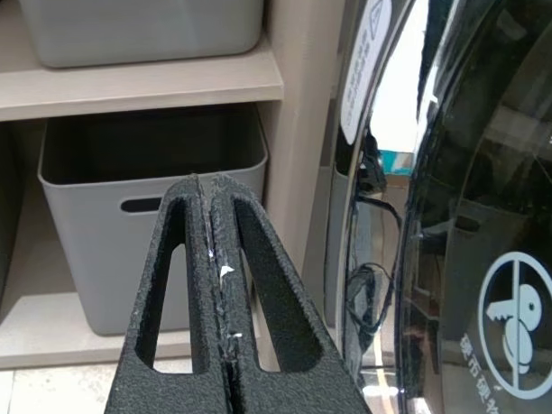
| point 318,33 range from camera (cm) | 46.3 |
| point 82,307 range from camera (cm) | 75.3 |
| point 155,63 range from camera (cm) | 57.0 |
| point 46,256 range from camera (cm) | 87.5 |
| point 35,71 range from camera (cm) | 55.2 |
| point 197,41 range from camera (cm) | 56.1 |
